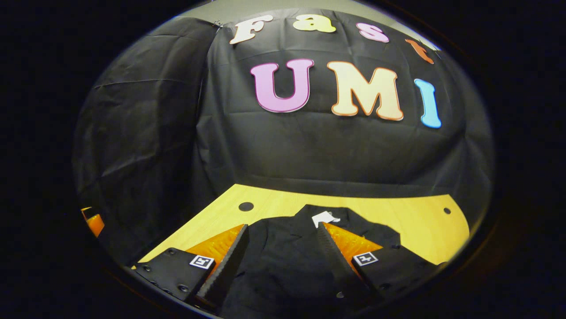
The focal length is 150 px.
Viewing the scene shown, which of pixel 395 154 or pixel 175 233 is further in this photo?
pixel 395 154

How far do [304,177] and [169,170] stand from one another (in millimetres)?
708

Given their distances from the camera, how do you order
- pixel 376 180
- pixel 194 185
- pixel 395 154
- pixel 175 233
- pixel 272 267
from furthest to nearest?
1. pixel 194 185
2. pixel 376 180
3. pixel 395 154
4. pixel 175 233
5. pixel 272 267

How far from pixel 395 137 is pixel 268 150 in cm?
63.0

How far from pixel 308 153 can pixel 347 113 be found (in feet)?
0.907

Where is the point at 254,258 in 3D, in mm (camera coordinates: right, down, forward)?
(-56, 208, 261)

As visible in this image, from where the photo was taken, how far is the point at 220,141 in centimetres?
76.3

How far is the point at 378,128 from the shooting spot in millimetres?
511

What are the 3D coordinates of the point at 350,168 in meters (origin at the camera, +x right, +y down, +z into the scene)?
(0.333, -0.029, 0.636)

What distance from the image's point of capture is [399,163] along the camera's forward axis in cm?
54.1

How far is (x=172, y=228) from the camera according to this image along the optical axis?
1.961 feet

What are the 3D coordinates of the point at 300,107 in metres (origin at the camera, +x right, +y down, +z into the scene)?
(0.090, -0.331, 0.583)

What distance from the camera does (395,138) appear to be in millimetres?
499

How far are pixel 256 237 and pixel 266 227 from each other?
48 mm

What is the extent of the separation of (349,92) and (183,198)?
3.418 ft

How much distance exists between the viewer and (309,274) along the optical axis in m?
0.219

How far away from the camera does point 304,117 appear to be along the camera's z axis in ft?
1.957

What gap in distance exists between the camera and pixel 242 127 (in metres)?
0.700

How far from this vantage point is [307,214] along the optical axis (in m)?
0.412

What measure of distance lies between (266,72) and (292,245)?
2.559ft

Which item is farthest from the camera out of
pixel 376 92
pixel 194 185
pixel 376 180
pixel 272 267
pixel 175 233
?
pixel 194 185

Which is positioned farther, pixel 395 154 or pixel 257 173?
pixel 257 173
